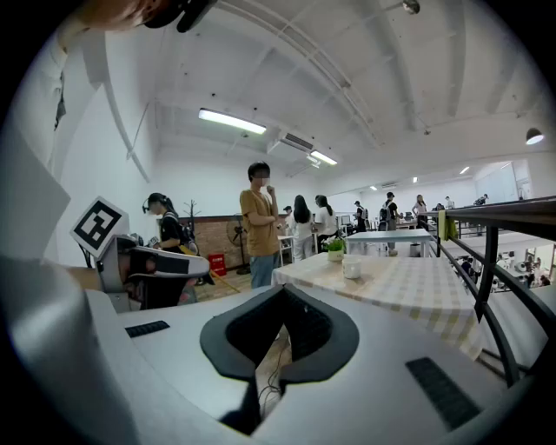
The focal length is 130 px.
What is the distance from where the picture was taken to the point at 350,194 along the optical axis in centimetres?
469.5

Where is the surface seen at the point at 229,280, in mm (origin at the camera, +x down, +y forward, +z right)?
(1241, 2451, -1064)

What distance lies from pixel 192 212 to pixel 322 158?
335.9 cm

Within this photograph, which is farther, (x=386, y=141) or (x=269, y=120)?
(x=386, y=141)

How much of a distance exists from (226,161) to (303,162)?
2.26 metres

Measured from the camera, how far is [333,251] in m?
0.84

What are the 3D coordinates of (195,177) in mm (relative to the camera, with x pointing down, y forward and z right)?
(-961, 2565, -1953)

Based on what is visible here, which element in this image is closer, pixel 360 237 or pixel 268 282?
pixel 268 282

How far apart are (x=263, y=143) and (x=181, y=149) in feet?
6.44

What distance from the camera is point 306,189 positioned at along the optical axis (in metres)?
4.53

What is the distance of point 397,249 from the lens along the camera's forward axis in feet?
8.03

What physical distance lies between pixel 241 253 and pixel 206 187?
5.834ft

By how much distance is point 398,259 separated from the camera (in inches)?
25.13

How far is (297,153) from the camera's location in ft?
9.28

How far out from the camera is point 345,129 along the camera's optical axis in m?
2.68

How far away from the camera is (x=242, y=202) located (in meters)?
1.08

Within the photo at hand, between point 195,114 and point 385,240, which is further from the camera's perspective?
point 195,114

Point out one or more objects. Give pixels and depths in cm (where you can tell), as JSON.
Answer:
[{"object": "table", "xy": [417, 292]}, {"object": "cup", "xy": [350, 266], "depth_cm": 56.3}]
